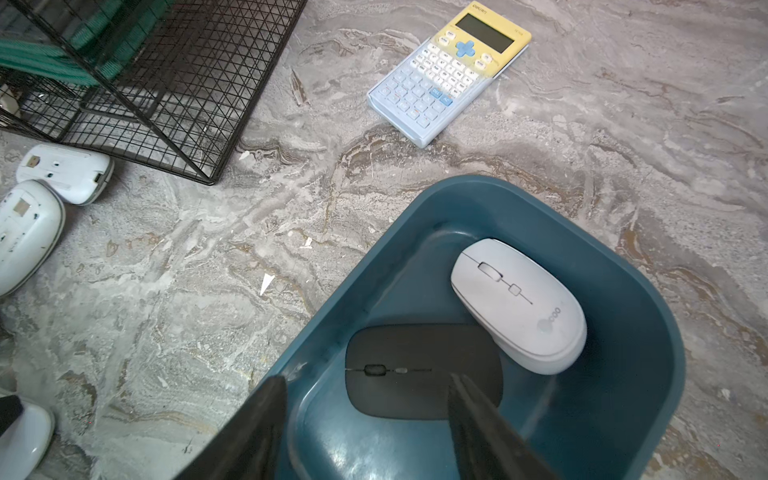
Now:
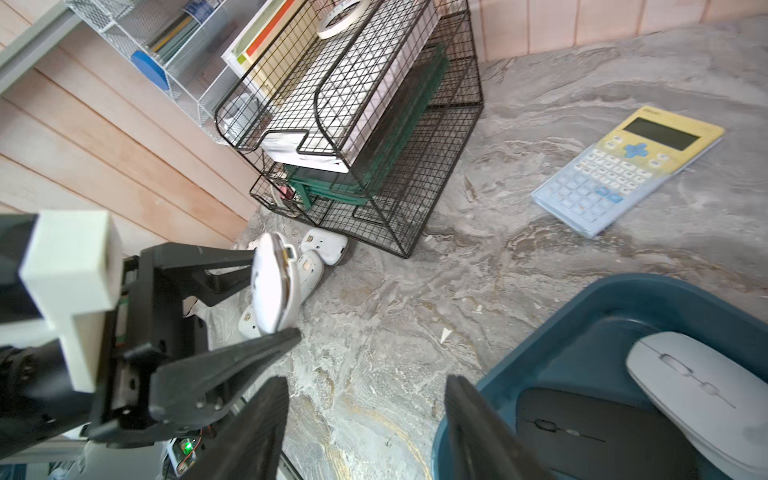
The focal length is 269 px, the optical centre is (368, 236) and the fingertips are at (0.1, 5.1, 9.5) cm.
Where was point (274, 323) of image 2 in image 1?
out of view
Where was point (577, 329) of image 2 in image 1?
[408, 250]
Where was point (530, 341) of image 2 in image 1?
[358, 270]
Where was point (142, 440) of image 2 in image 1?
out of view
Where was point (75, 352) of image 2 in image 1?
out of view
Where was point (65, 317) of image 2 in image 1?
out of view
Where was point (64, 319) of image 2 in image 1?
out of view
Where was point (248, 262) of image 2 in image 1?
out of view
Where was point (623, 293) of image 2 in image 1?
[450, 201]
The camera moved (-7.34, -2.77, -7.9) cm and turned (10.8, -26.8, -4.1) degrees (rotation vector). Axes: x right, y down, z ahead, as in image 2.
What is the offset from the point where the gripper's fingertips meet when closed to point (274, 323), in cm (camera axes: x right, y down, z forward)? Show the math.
In image 1: out of view, so can't triangulate
Depth by eye ≈ 16.7 cm
Right of the camera ≈ -5.9 cm
Down from the camera ≈ 5.0 cm
From the fingertips = (right, down, depth) − fingertips = (-5.9, 5.0, 16.7) − (0.1, 5.1, 9.5) = (-6.0, -0.1, 7.2) cm
Would the fingertips close on that exact spot? no
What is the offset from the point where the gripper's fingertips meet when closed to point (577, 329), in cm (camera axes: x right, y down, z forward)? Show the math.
In image 1: (408, 250)
Lens distortion: small, but non-square pixels can throw off triangulation
Depth by eye ≈ 25.8 cm
Right of the camera ≈ 20.1 cm
Down from the camera ≈ 8.3 cm
From the fingertips = (right, down, depth) − fingertips = (20.1, 8.3, 25.8) − (0.1, 5.1, 9.5) = (20.0, 3.2, 16.3) cm
Would the fingertips close on that exact spot? no
